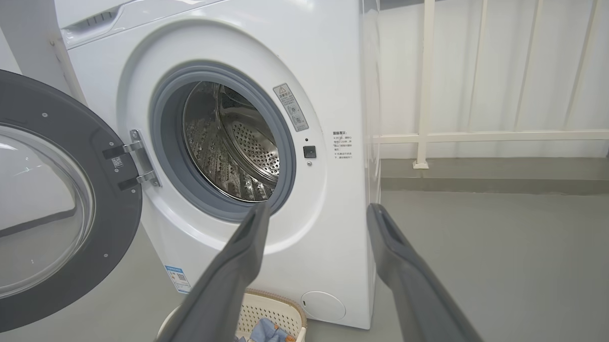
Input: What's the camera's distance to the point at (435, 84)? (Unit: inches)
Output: 42.2 in.
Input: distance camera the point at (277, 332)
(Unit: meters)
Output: 0.552 m.
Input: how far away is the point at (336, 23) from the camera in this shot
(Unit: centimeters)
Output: 32.6 cm.
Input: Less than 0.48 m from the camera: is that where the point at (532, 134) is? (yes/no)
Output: No.
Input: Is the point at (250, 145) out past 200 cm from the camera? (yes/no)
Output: No.
